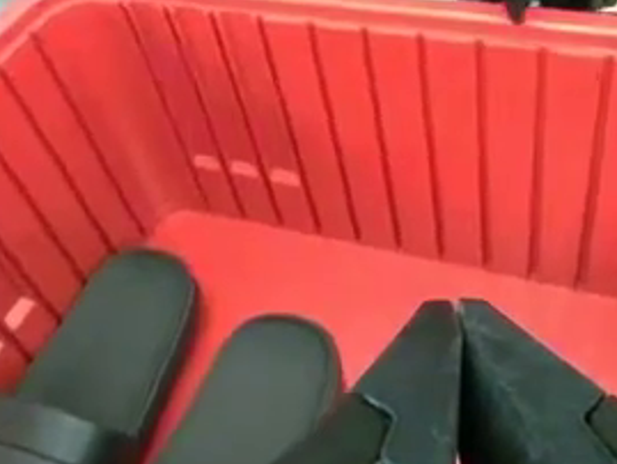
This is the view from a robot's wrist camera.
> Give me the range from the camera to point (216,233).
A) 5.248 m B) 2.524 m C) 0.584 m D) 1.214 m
C)
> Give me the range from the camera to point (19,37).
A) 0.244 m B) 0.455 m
B)
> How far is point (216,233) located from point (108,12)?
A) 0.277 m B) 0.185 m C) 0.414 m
B)
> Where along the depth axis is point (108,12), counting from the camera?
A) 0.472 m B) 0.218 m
A)
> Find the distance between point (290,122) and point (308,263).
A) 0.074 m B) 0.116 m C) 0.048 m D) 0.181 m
B)
